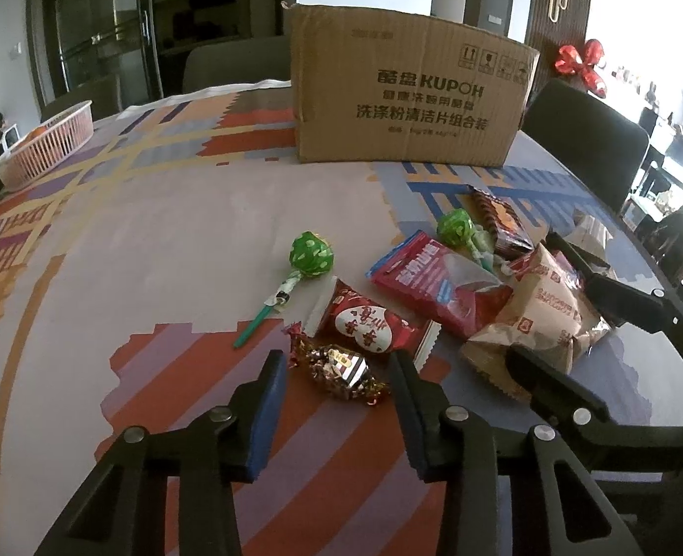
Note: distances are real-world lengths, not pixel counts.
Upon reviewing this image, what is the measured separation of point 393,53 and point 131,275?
25.4cm

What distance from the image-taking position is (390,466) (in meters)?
0.106

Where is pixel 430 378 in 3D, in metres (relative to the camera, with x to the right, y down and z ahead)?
(0.042, 0.048, 0.134)

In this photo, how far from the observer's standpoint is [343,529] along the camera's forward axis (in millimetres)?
87

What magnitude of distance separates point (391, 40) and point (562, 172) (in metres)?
0.309

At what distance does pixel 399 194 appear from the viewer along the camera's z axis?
0.779 feet

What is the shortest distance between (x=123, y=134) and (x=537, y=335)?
58.3cm

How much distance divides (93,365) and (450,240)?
0.760 ft

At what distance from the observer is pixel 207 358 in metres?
0.135

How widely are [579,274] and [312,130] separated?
23.0cm

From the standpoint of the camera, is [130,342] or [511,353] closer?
[511,353]

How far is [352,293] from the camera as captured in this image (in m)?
0.144

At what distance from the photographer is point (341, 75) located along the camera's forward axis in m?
0.201

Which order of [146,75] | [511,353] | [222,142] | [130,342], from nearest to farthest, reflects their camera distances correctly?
[511,353], [130,342], [222,142], [146,75]

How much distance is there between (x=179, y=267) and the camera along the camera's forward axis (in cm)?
17.4

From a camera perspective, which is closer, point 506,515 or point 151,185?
point 506,515

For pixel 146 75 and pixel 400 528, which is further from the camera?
pixel 146 75

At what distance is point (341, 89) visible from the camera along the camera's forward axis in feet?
0.689

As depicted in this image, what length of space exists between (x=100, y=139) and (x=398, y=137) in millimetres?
519

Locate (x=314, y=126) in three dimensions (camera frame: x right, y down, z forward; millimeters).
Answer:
(-23, -129, 234)

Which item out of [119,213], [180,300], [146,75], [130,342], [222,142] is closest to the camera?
[130,342]

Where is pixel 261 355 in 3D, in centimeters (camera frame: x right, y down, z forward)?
(-3.8, 3.7, 13.9)

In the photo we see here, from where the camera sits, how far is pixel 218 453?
0.060m
